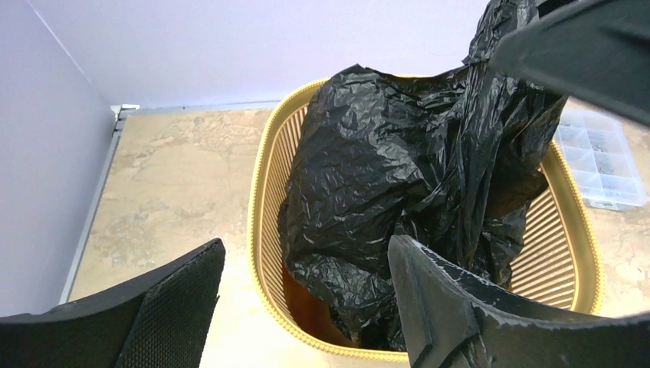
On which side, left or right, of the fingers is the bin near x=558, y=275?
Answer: Right.
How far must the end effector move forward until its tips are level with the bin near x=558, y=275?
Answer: 3.5 cm.
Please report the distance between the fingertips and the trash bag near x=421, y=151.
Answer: 10.4 cm.
